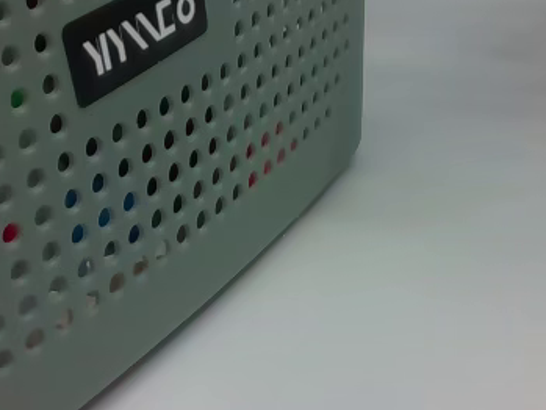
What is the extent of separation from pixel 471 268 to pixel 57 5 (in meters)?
0.176

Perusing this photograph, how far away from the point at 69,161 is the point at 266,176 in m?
0.099

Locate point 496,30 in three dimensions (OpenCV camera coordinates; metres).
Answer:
(0.128, -0.101, 0.560)

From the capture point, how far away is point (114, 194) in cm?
25.1

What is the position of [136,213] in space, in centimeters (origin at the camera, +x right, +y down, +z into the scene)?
(-3.7, 0.2, 26.1)

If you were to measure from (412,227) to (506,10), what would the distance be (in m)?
0.284

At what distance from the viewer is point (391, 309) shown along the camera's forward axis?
31.2cm

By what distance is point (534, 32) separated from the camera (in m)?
0.552

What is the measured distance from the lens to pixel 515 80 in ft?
1.601

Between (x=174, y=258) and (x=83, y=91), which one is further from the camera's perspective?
(x=174, y=258)

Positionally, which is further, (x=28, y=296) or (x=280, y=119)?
(x=280, y=119)

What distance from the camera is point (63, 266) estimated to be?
0.240 m

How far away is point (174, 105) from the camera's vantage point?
0.267m

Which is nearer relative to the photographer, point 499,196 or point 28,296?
point 28,296

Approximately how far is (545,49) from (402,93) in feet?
0.311

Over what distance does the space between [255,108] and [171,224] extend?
54 mm

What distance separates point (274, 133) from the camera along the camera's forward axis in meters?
0.320

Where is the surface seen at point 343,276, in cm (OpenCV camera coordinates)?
(2.4, 2.5, 33.1)

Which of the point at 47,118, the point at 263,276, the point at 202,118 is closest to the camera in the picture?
the point at 47,118

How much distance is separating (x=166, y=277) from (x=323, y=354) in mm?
54

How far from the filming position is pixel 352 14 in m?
0.366

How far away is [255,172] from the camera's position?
1.028 feet

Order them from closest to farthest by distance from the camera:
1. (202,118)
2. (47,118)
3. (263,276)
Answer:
(47,118) < (202,118) < (263,276)
